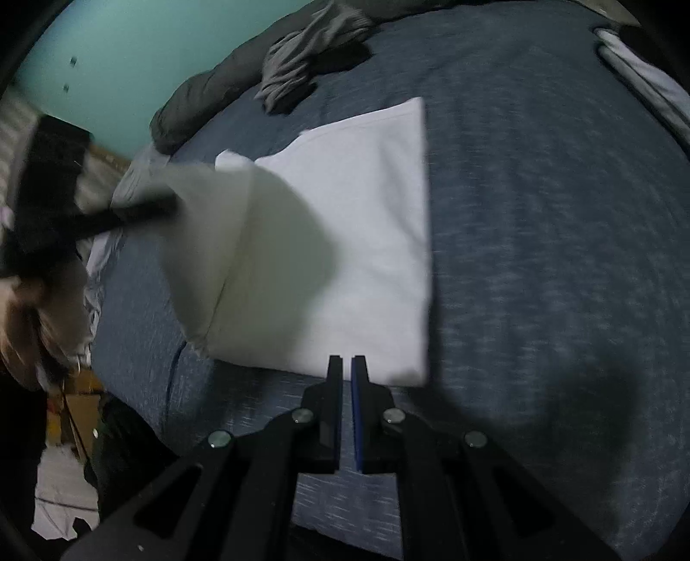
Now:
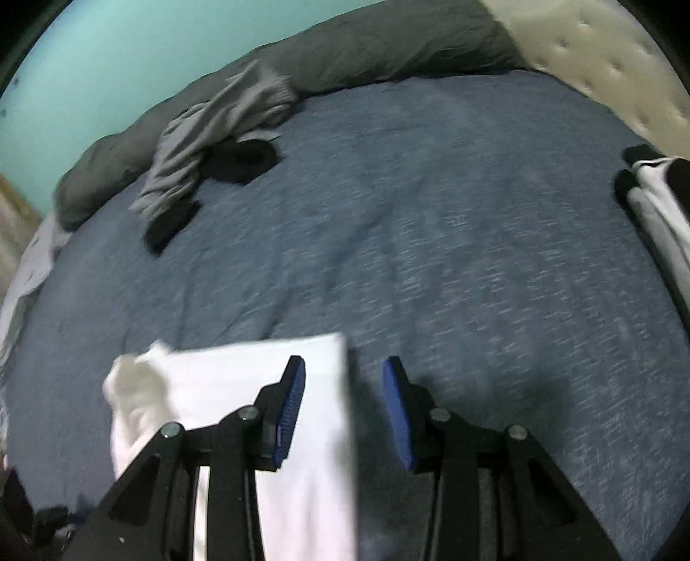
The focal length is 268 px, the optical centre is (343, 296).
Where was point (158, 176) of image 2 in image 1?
[274, 75]
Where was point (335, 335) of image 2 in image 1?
[420, 100]
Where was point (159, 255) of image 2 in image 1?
[290, 112]
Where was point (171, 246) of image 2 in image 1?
[300, 105]
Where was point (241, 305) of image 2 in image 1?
[364, 106]
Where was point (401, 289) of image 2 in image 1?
[453, 85]
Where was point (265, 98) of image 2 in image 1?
[350, 23]
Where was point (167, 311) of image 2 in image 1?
[306, 126]
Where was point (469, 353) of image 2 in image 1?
[491, 100]
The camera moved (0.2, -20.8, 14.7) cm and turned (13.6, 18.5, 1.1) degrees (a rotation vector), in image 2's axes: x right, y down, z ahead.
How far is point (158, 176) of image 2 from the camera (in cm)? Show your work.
Same point in image 1: (274, 75)
Lens distortion: too large to triangulate
Depth by eye ≈ 38.3 cm
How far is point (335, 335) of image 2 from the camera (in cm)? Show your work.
Same point in image 1: (420, 100)
Lens distortion: too large to triangulate
Depth by eye ≈ 18.6 cm
